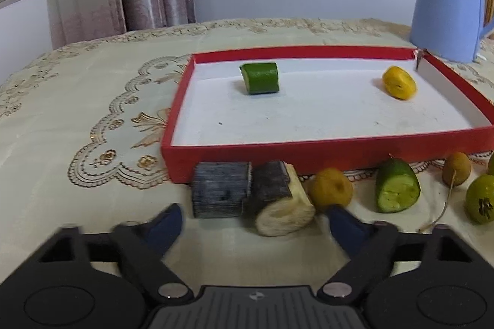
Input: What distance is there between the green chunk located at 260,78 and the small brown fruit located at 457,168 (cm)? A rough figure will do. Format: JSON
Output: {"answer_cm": 20}
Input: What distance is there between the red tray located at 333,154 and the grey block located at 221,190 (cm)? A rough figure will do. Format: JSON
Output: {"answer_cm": 8}
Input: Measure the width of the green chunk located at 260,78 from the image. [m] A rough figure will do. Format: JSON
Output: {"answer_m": 0.04}
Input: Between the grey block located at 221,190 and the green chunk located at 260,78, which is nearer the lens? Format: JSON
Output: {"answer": "grey block"}
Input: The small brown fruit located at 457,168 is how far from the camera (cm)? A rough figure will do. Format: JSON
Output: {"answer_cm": 17}
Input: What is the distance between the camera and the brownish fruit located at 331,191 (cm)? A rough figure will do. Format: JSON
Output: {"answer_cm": 16}
